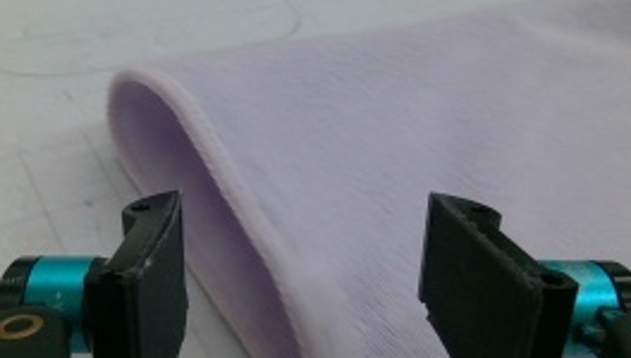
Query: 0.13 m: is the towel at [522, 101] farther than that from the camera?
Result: yes
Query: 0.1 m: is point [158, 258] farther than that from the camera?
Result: no
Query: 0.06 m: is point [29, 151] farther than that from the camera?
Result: yes
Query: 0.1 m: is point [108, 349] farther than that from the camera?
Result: no
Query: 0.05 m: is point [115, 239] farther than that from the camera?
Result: yes
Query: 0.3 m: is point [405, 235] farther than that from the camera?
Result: no
